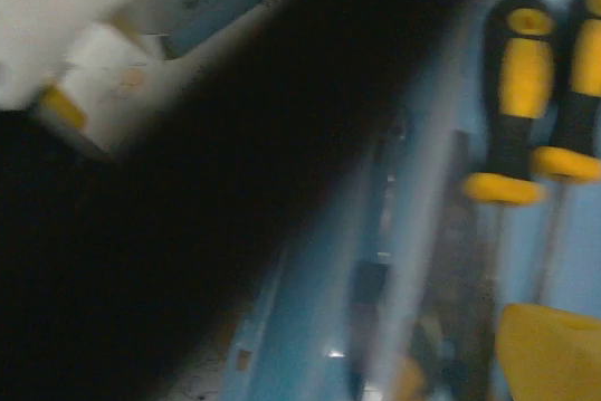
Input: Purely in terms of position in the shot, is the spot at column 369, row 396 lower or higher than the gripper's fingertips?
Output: Lower.
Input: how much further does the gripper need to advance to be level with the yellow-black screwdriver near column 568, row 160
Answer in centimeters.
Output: 11.6 centimetres.
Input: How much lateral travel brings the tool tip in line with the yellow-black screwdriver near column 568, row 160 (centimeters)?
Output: 13.9 centimetres right.
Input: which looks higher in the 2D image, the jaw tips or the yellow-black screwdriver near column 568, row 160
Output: The yellow-black screwdriver near column 568, row 160.
